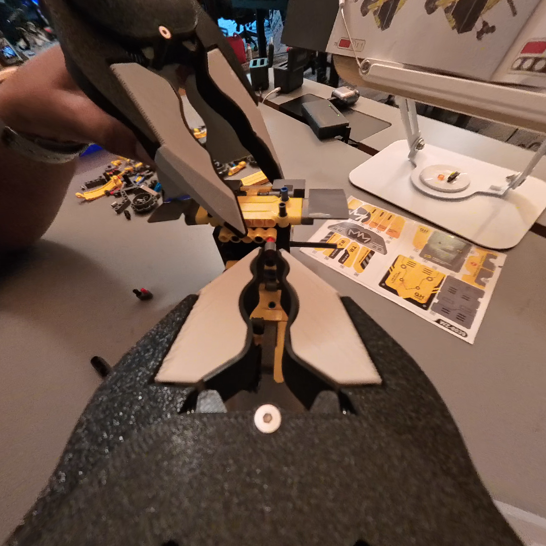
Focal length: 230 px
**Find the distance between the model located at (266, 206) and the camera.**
154 millimetres

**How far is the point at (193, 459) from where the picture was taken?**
46 millimetres

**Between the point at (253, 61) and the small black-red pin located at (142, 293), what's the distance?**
703 millimetres

